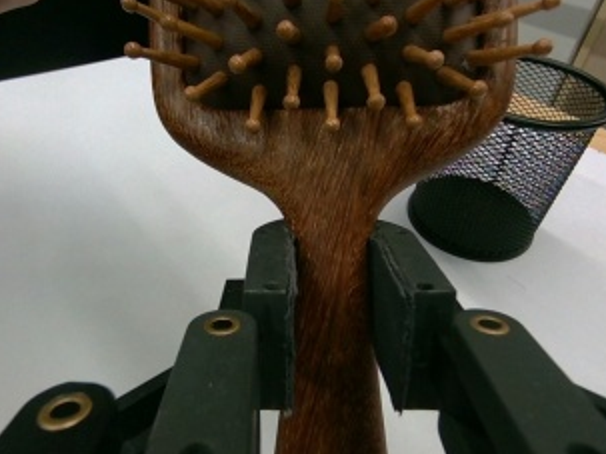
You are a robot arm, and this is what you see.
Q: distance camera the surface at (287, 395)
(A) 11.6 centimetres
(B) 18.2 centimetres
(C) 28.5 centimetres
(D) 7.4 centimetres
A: (D)
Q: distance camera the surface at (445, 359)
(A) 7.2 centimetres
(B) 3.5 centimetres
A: (A)
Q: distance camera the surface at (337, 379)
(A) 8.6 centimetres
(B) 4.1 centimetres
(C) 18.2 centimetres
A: (A)
